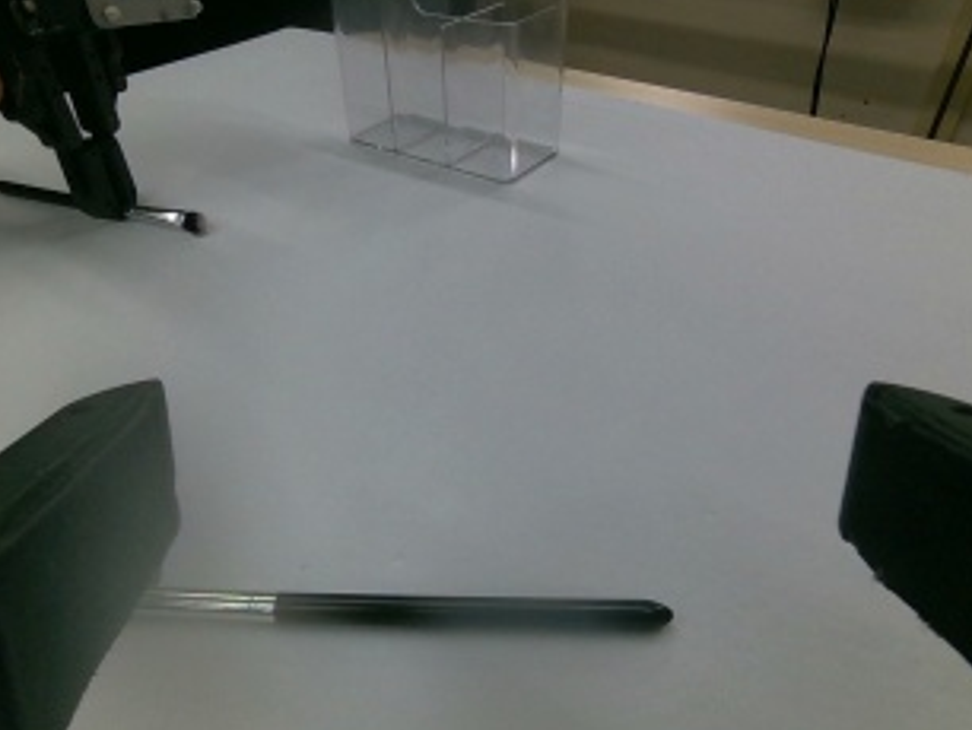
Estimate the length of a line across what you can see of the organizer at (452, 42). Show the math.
True span: about 13.1 cm
Edge pixels: (344, 79), (560, 79)
Apparent span = 560 - 344 = 216 px
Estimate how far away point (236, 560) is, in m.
0.201
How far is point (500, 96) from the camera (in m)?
0.357
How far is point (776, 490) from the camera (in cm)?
21.1
